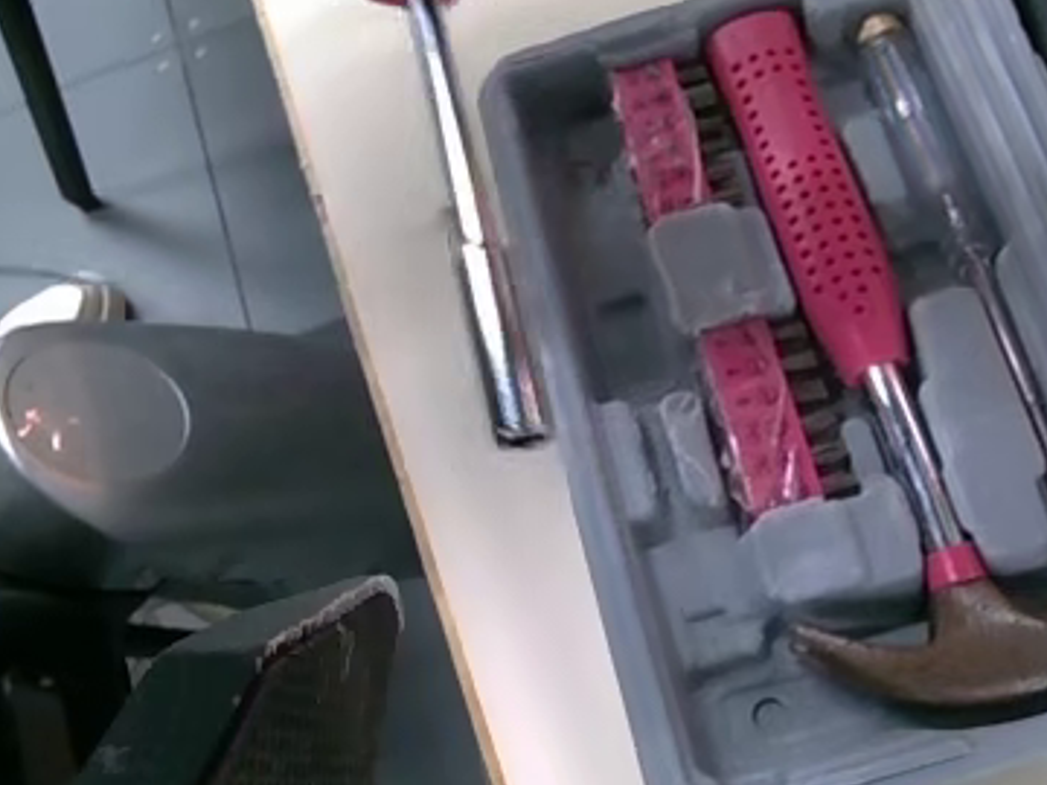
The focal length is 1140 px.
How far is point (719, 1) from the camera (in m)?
0.283
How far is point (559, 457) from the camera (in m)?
0.269
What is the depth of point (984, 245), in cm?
26.2
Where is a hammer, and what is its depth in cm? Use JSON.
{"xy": [996, 649], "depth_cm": 23.0}
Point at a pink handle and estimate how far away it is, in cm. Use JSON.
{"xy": [815, 204], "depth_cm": 26.7}
